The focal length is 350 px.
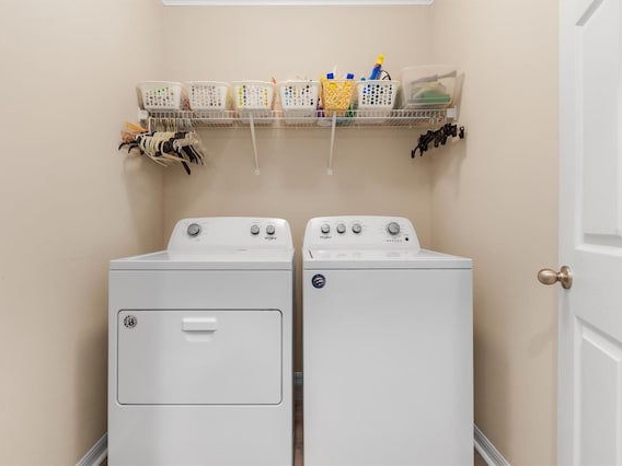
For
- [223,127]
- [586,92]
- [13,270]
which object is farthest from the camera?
[223,127]

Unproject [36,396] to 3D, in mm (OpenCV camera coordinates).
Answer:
(-910, 542, 1155)

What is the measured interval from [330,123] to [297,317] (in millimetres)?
1161

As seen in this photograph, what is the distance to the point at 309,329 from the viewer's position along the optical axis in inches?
51.6

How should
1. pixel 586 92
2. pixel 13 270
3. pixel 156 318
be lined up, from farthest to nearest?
1. pixel 156 318
2. pixel 13 270
3. pixel 586 92

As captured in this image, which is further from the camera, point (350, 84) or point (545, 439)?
point (350, 84)

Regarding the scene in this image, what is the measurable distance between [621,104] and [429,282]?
751 mm

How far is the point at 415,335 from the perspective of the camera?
1307 mm

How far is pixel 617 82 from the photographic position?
760 millimetres

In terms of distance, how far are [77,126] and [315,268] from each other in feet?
3.52

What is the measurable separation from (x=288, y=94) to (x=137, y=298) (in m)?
1.18

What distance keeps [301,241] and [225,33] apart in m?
1.35

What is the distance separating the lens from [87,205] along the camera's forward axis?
55.6 inches

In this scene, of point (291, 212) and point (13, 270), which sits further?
point (291, 212)

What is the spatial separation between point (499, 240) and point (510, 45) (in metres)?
0.74

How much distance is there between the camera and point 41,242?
118 cm

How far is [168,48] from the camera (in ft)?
7.07

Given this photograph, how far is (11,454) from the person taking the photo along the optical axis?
41.5 inches

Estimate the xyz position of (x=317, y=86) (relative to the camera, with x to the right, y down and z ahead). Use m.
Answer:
(0.03, -0.73, 1.78)

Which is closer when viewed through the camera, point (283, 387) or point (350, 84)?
point (283, 387)

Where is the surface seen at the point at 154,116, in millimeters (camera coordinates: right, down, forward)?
(-831, -620, 1865)

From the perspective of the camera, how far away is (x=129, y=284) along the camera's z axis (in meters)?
1.29

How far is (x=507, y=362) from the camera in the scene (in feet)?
4.53
